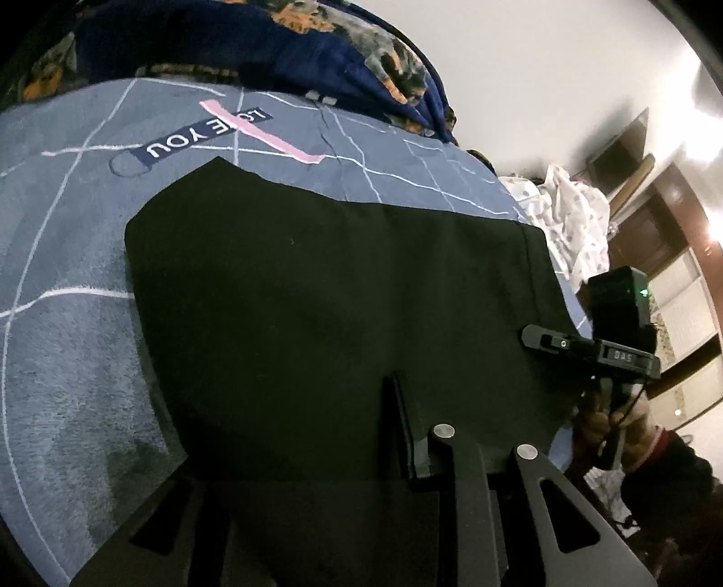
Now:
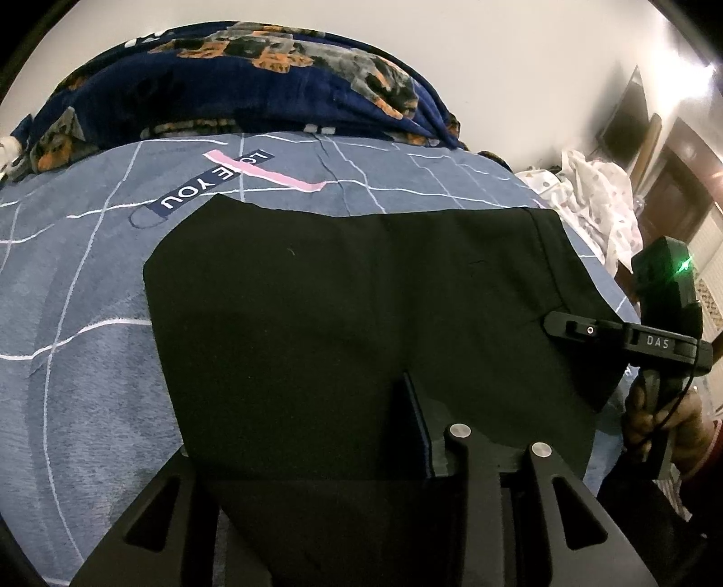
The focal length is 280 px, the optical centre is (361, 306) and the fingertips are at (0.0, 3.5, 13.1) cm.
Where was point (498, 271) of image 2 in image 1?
[487, 280]
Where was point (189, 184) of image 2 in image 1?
[180, 133]
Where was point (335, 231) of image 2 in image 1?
[338, 216]
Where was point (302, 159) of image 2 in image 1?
[302, 126]
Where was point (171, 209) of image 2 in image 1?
[157, 158]
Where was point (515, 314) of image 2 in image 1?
[497, 324]
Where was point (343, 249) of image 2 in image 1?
[346, 231]
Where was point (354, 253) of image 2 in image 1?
[356, 237]
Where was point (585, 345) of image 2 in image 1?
[557, 356]
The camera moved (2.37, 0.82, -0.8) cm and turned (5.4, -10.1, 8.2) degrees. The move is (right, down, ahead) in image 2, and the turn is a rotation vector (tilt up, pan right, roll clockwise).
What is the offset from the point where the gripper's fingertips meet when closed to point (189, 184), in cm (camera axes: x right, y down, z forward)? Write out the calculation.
Match in image 1: (180, 133)
Lens distortion: too large to triangulate
Estimated depth ≈ 18.9 cm
Right of the camera ≈ -14.7 cm
Down from the camera ≈ -10.4 cm
Offset = (right, down, depth) - fingertips = (-14.7, -10.4, 18.9) - (0.0, 3.5, 13.1) = (-14.7, -13.9, 5.8) cm
Between the fingers? no
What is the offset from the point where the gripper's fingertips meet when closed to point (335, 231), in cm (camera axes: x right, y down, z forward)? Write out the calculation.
Match in image 1: (338, 216)
Lens distortion: small
Corrected for the turn = (338, 216) rotated by (-5.4, 10.1, -8.2) degrees = (377, 245)
Parallax in x = 377 - 335 = 42 px
Pixels from centre = 377 - 361 = 16 px
Depth = (focal length * move right - pixels from centre * move ahead) / parallax = (280 * 2.37 - 16 * (-0.8)) / 42 = (663.6 - (-12.8)) / 42 = 676.4 / 42 = 16.1 cm
Right of the camera = (x - centre x) * depth / focal length = (335 - 361) * 16.1 / 280 = -1.5 cm
Down from the camera = (y - centre y) * depth / focal length = (231 - 306) * 16.1 / 280 = -4.3 cm
Offset = (right, down, depth) - fingertips = (-1.5, -4.3, 16.1) - (0.0, 3.5, 13.1) = (-1.5, -7.8, 3.0) cm
Between the fingers? no
